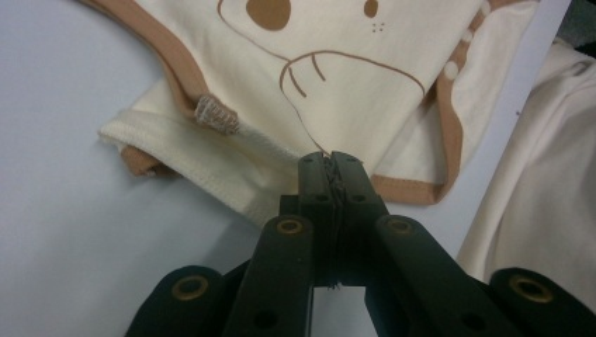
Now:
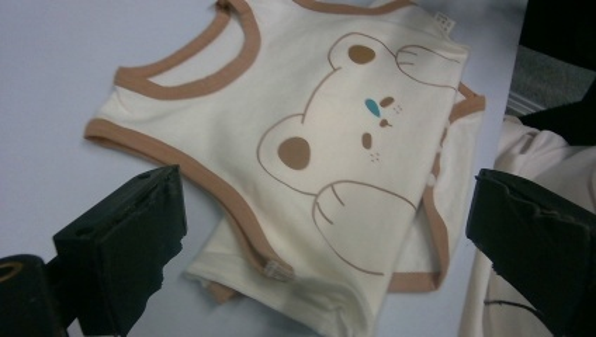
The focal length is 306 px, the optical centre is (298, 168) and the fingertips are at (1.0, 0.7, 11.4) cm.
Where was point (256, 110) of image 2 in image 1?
out of view
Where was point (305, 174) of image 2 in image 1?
[279, 36]
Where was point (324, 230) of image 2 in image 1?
[292, 100]
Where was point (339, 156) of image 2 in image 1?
[329, 21]
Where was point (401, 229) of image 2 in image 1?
[401, 111]
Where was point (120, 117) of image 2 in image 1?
out of view
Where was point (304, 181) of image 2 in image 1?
[276, 44]
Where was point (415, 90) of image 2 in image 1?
out of view
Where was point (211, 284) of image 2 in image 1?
[127, 148]
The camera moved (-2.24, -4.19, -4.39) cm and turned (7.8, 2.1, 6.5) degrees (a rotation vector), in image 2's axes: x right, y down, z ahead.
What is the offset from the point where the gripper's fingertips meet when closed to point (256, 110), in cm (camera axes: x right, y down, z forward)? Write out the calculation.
Same point in image 1: out of view, so can't triangulate
Depth ≈ 21.1 cm
Right of the camera = (x - centre x) × depth / focal length = (256 - 298) × 21.1 / 306 = -2.9 cm
Down from the camera = (y - centre y) × depth / focal length = (110 - 168) × 21.1 / 306 = -4.0 cm
Offset = (right, down, depth) - fingertips = (-2.9, -4.0, 21.1) - (1.0, 0.7, 11.4) = (-3.9, -4.7, 9.7) cm
Is that point where the fingertips would close? no
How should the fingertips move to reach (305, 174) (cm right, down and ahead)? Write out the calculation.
Same point in image 1: (279, 36)
Lens distortion: small
Corrected for the turn = (279, 36) rotated by (-7.8, -2.1, -6.5) degrees = (257, 86)
Shift in y = 86 - 174 = -88 px
Pixels from centre = 86 - 168 = -82 px
Depth = (focal length × move down - pixels from centre × move ahead) / shift = (306 × (-4.19) - (-82) × (-4.39)) / (-88) = (-1282.14 - 359.98) / (-88) = -1642.12 / (-88) = 18.7 cm
Right of the camera = (x - centre x) × depth / focal length = (305 - 298) × 18.7 / 306 = 0.4 cm
Down from the camera = (y - centre y) × depth / focal length = (174 - 168) × 18.7 / 306 = 0.4 cm
Offset = (right, down, depth) - fingertips = (0.4, 0.4, 18.7) - (1.0, 0.7, 11.4) = (-0.6, -0.3, 7.3) cm
Is that point where the fingertips would close? no
